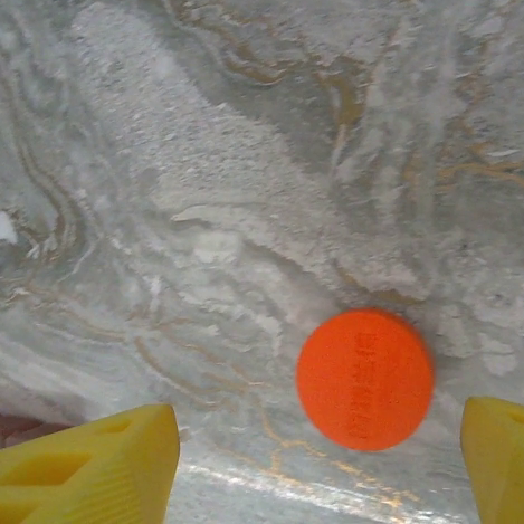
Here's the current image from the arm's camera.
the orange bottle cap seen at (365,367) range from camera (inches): 6.2
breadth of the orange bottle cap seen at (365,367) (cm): 5.1
